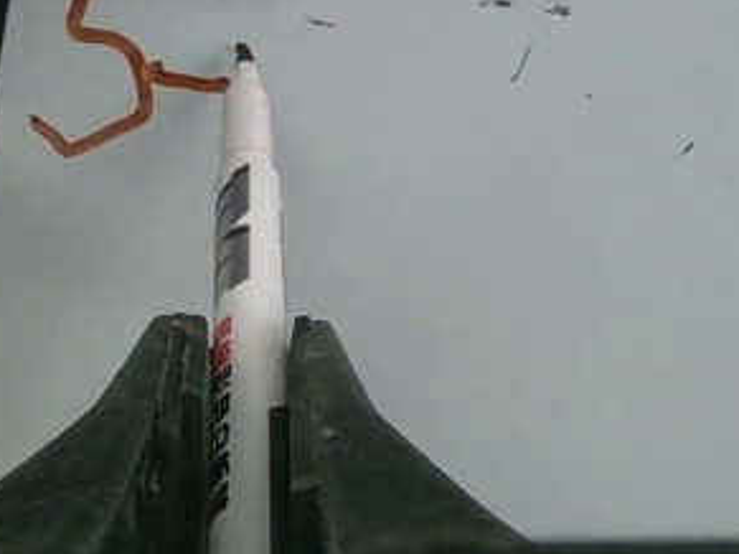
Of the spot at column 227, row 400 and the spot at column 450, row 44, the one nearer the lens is the spot at column 227, row 400.
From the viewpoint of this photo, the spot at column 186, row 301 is 23.3 cm away.
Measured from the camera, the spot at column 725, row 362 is 26.0 cm away.
